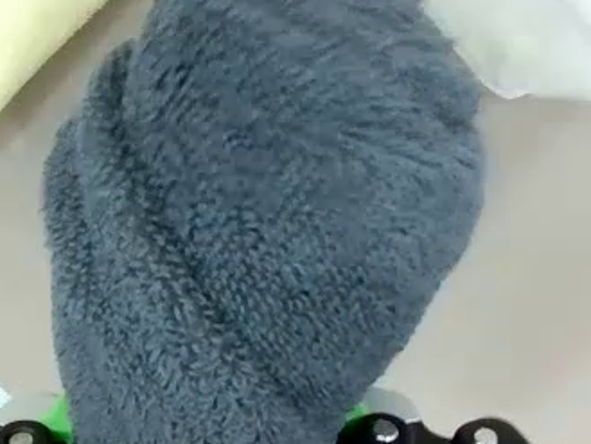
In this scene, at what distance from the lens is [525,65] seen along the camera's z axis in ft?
0.88

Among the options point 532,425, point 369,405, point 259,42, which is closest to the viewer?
point 259,42

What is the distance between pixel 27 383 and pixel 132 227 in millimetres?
296

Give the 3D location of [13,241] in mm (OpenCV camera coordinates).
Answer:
(-146, 11, 316)

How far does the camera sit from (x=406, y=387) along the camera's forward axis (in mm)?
378

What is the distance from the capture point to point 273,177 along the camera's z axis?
88 mm

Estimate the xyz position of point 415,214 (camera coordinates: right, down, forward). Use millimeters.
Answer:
(17, -1, 91)

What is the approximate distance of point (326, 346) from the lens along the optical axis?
96 mm

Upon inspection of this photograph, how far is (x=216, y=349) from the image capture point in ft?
0.30

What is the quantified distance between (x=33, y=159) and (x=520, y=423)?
34.0 centimetres

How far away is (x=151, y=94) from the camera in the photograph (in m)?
0.09

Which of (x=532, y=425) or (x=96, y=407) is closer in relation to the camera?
(x=96, y=407)

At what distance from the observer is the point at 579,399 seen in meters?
0.41

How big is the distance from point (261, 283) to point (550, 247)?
31.7 cm

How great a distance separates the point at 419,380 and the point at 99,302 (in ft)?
1.03

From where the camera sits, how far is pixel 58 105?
0.30m

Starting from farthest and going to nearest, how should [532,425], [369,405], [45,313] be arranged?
[532,425], [45,313], [369,405]

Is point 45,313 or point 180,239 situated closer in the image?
point 180,239

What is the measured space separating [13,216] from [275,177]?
26.6 cm

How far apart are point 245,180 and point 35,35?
19.3 cm

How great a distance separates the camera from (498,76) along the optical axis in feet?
1.04

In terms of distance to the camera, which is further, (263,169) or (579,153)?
(579,153)

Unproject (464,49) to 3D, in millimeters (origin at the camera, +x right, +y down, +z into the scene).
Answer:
(88, -87, 318)
